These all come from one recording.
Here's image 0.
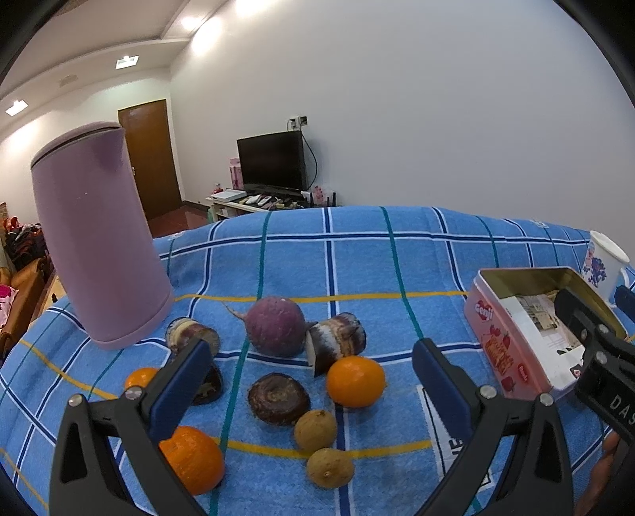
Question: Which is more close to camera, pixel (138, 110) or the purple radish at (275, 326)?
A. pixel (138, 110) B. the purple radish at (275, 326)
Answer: B.

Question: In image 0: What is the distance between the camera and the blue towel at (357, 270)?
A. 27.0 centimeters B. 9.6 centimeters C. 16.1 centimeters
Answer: A.

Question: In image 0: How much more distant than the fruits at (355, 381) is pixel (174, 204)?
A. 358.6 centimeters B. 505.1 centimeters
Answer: A.

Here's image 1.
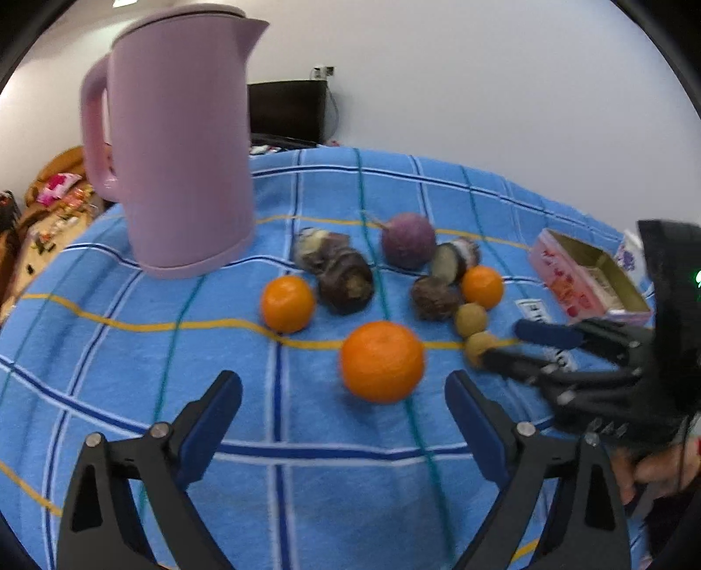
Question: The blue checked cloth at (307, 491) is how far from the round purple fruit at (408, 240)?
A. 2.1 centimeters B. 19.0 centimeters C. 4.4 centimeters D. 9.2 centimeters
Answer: B.

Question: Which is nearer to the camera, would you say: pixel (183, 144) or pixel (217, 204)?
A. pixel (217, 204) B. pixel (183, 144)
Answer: B.

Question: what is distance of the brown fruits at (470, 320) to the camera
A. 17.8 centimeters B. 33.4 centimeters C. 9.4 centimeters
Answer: A.

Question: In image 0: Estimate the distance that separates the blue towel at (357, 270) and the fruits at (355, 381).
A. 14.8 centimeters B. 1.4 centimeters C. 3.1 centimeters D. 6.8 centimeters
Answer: A.

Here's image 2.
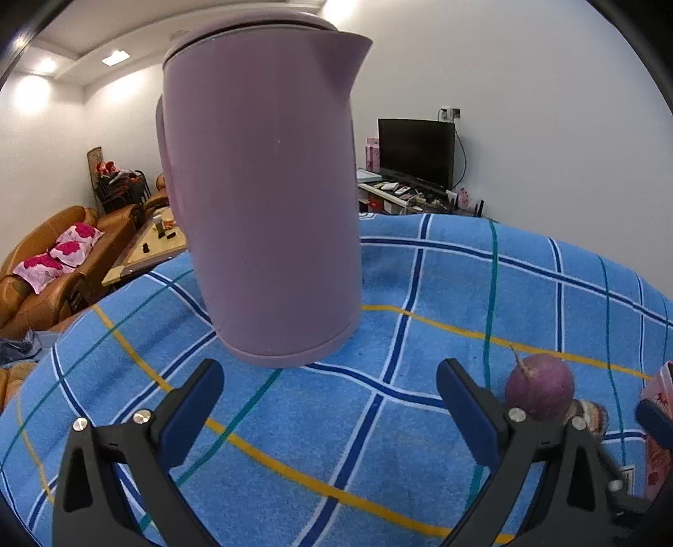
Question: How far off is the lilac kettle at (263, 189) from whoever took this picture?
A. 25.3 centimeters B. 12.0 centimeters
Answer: B.

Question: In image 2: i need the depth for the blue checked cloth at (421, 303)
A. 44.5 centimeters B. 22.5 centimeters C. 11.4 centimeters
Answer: B.

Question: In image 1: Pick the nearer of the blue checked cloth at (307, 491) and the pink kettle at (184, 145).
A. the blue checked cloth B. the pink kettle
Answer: A.

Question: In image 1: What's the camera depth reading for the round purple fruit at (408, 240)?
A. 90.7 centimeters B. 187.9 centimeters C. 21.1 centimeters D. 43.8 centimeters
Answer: C.

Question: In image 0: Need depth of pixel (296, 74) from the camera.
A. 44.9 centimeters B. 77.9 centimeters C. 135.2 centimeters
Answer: C.

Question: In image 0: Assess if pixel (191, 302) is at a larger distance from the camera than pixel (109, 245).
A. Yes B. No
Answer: A.

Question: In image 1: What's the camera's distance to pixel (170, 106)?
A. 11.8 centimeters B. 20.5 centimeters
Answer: A.

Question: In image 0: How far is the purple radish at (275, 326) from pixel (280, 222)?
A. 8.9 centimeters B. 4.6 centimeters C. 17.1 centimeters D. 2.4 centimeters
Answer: C.

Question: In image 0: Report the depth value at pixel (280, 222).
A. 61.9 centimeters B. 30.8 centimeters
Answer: B.

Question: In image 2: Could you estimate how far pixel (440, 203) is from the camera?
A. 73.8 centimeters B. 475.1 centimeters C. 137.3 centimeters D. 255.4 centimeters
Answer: C.

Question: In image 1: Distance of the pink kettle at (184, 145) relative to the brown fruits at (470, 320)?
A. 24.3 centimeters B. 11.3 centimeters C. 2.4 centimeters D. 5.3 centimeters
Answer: A.

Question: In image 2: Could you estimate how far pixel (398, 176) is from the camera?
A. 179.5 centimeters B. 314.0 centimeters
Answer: A.

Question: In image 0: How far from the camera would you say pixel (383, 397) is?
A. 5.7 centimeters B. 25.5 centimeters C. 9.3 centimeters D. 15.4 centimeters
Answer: D.

